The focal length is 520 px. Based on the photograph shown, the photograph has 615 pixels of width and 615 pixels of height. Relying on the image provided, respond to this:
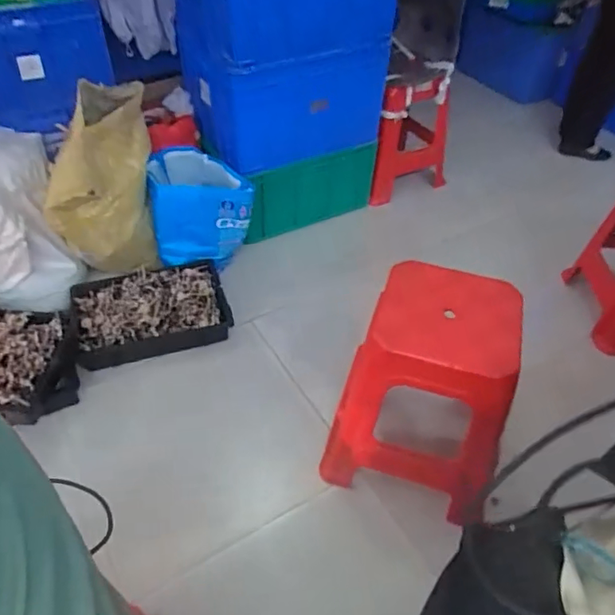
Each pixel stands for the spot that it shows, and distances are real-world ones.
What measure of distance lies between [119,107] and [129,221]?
0.30 meters

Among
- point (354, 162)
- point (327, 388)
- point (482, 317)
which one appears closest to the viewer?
point (482, 317)

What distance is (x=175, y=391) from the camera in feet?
4.71

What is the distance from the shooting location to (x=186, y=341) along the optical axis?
1501mm

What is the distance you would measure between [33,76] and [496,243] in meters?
1.65

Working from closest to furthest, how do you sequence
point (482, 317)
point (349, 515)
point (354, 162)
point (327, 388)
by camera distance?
point (482, 317)
point (349, 515)
point (327, 388)
point (354, 162)

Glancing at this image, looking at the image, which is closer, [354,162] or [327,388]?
[327,388]

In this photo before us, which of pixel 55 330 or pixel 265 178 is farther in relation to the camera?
pixel 265 178

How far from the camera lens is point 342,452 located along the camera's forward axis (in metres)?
1.21

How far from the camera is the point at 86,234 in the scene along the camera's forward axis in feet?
4.60

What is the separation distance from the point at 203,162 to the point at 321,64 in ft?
1.54

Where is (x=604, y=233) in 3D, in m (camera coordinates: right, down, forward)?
(0.982, -0.244, 1.722)

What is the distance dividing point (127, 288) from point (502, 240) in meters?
1.41

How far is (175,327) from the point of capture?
1487mm

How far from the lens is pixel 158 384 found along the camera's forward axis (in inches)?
56.55

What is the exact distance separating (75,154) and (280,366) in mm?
801

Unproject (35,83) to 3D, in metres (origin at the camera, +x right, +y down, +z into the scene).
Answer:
(-0.786, -0.648, 1.503)

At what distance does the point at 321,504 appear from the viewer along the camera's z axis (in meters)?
1.23

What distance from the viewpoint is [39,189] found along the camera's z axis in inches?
58.15

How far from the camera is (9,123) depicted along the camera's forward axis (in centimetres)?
151.0

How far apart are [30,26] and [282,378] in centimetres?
116.9

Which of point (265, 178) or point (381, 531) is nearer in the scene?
point (381, 531)

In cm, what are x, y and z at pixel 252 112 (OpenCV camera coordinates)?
(-18.3, -64.5, 172.2)
